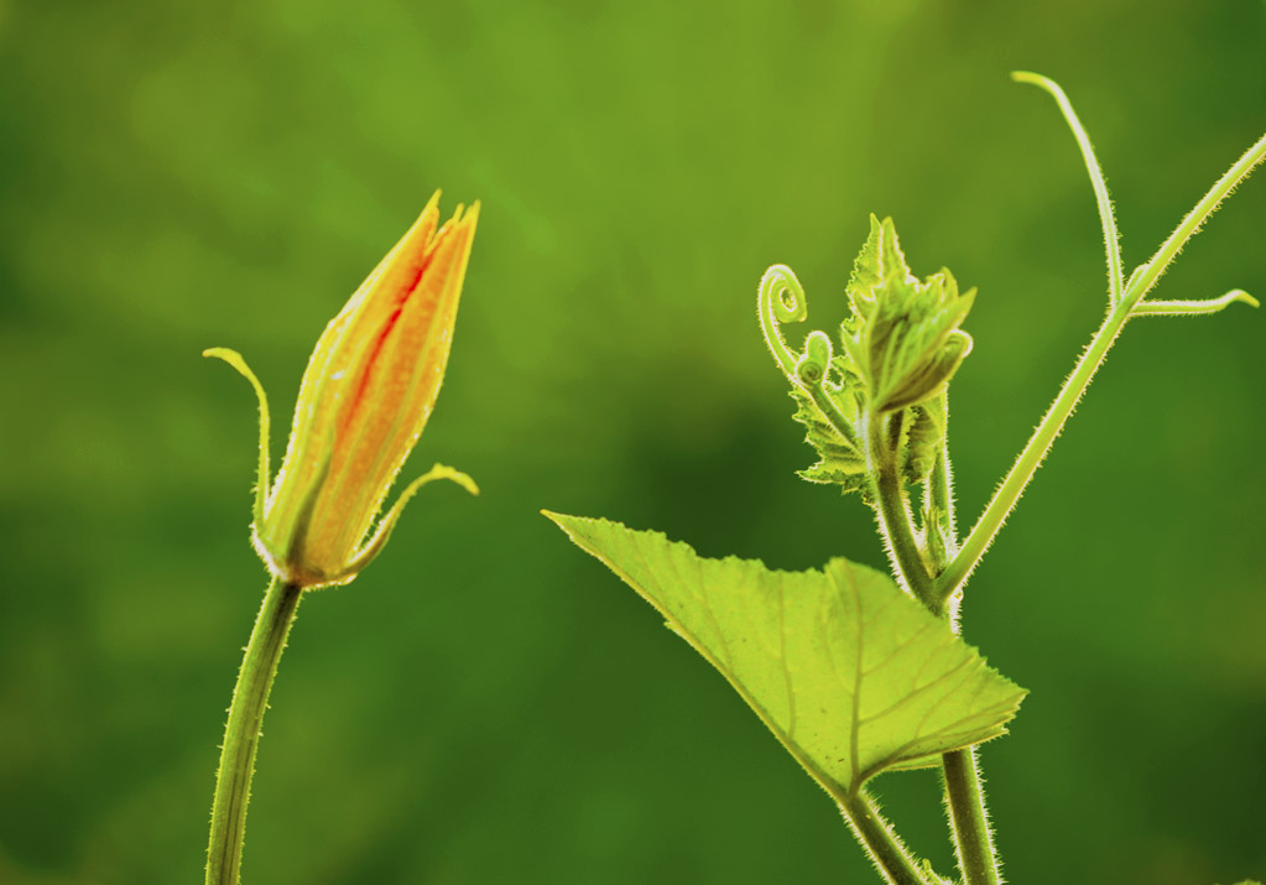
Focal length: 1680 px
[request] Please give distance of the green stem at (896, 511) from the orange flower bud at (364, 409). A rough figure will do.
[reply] 9 centimetres
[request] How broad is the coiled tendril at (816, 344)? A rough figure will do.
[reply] 1 centimetre
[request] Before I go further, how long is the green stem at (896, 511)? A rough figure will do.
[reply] 3 centimetres
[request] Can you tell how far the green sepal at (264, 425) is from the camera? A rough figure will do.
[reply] 27 centimetres
